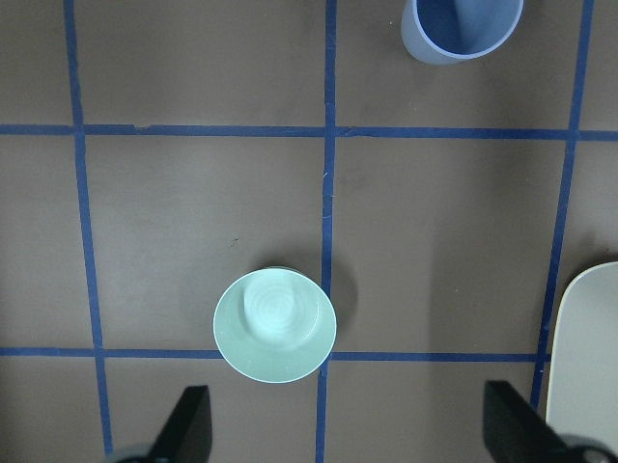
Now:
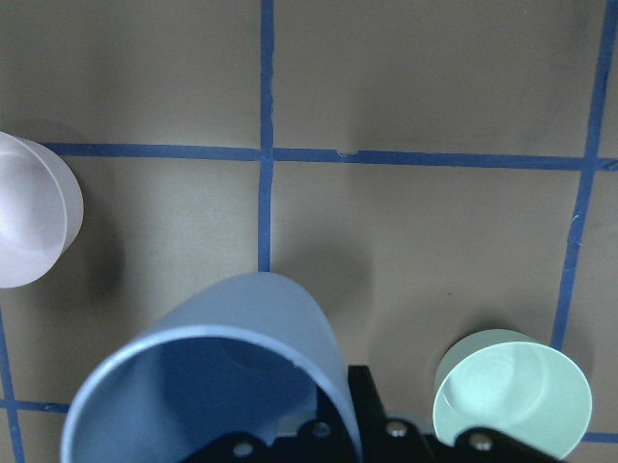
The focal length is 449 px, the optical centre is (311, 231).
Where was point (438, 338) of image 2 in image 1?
[232, 277]
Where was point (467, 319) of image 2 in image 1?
[253, 260]
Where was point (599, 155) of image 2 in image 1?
[336, 125]
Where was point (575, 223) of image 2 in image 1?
[326, 179]
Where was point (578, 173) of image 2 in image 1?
[323, 139]
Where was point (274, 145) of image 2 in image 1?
[84, 122]
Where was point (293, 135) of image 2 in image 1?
[97, 113]
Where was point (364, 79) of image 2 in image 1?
[149, 68]
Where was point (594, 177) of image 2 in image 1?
[335, 142]
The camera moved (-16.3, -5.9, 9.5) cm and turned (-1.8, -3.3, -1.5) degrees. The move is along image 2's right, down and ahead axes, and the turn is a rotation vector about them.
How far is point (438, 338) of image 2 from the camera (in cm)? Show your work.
Match in image 1: (232, 277)
Lens distortion: small
Without the rotation = (232, 277) rotated by (1.8, 3.3, 1.5) degrees = (258, 261)
Disparity in x = 258 - 438 = -180 px
Pixels from centre = 258 - 311 = -53 px
Depth = (focal length × move right - pixels from centre × move ahead) / disparity = (449 × (-16.3) - (-53) × 9.5) / (-180) = (-7318.7 - (-503.5)) / (-180) = -6815.2 / (-180) = 37.9 cm
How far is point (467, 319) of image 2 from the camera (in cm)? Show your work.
Match in image 1: (253, 260)
Lens distortion: small
Without the rotation = (253, 260) rotated by (1.8, 3.3, 1.5) degrees = (279, 245)
Disparity in x = 279 - 467 = -188 px
Pixels from centre = 279 - 311 = -32 px
Depth = (focal length × move right - pixels from centre × move ahead) / disparity = (449 × (-16.3) - (-32) × 9.5) / (-188) = (-7318.7 - (-304)) / (-188) = -7014.7 / (-188) = 37.3 cm
